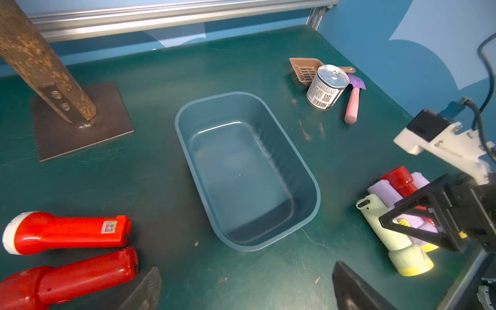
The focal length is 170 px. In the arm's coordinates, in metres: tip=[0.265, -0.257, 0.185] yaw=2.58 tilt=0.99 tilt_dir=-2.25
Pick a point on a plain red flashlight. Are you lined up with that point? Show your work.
Plain red flashlight: pixel (80, 270)
Where the gripper would land if lowered vertically: (225, 266)
Error right in the picture ≈ -0.163 m
Error up in the picture ≈ -0.004 m
Picture right, in the arm's axes = (cos(yaw), sin(yaw)) = (cos(2.58), sin(2.58)) = (-0.846, 0.533)
Picture up, in the arm's axes = (-sin(yaw), cos(yaw)) = (-0.533, -0.846)
Move = error right · picture right + error up · picture up = -0.163 · (-0.846, 0.533) + (-0.004) · (-0.533, -0.846) = (0.140, -0.083) m
Goal = tip + move = (0.265, -0.257) + (0.140, -0.083) = (0.405, -0.340) m
Distance to move = √(0.140² + (-0.083)²) = 0.163 m
Lined up (within 0.02 m)? 0.163 ≥ 0.02, so no
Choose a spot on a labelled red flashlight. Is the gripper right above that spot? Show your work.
Labelled red flashlight: pixel (67, 232)
Where the gripper would land if lowered vertically: (225, 266)
Error right in the picture ≈ -0.191 m
Error up in the picture ≈ 0.033 m
Picture right, in the arm's axes = (cos(yaw), sin(yaw)) = (cos(2.58), sin(2.58)) = (-0.846, 0.533)
Picture up, in the arm's axes = (-sin(yaw), cos(yaw)) = (-0.533, -0.846)
Move = error right · picture right + error up · picture up = -0.191 · (-0.846, 0.533) + 0.033 · (-0.533, -0.846) = (0.144, -0.130) m
Goal = tip + move = (0.265, -0.257) + (0.144, -0.130) = (0.409, -0.387) m
Distance to move = √(0.144² + (-0.130)²) = 0.194 m
Lined up (within 0.02 m)? 0.194 ≥ 0.02, so no
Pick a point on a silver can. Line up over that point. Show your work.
Silver can: pixel (326, 88)
Where the gripper would land if lowered vertically: (225, 266)
Error right in the picture ≈ 0.206 m
Error up in the picture ≈ 0.321 m
Picture right, in the arm's axes = (cos(yaw), sin(yaw)) = (cos(2.58), sin(2.58)) = (-0.846, 0.533)
Picture up, in the arm's axes = (-sin(yaw), cos(yaw)) = (-0.533, -0.846)
Move = error right · picture right + error up · picture up = 0.206 · (-0.846, 0.533) + 0.321 · (-0.533, -0.846) = (-0.345, -0.162) m
Goal = tip + move = (0.265, -0.257) + (-0.345, -0.162) = (-0.080, -0.419) m
Distance to move = √((-0.345)² + (-0.162)²) = 0.381 m
Lined up before moving (within 0.02 m)? 0.381 ≥ 0.02, so no
